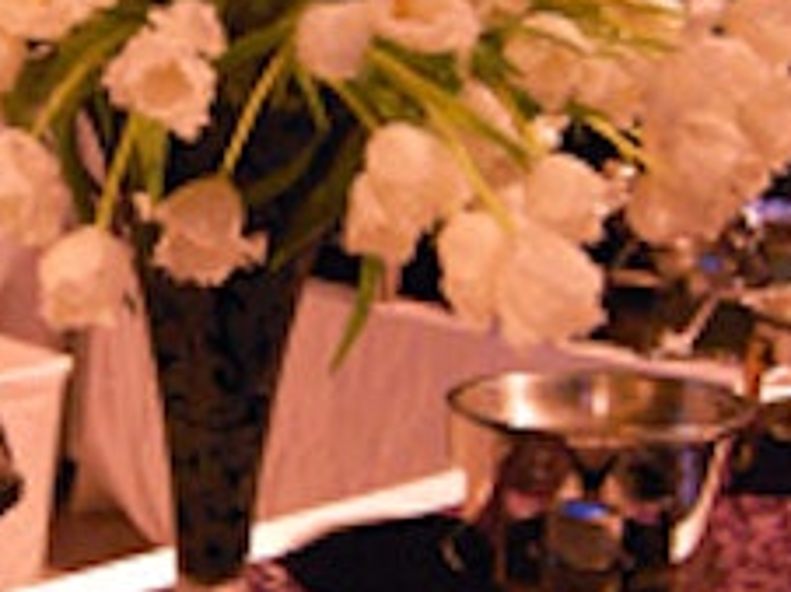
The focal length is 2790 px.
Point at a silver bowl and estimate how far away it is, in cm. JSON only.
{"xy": [596, 481], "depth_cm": 204.9}
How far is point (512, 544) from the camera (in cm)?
209.8
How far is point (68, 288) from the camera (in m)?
1.459
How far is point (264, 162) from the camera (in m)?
1.540
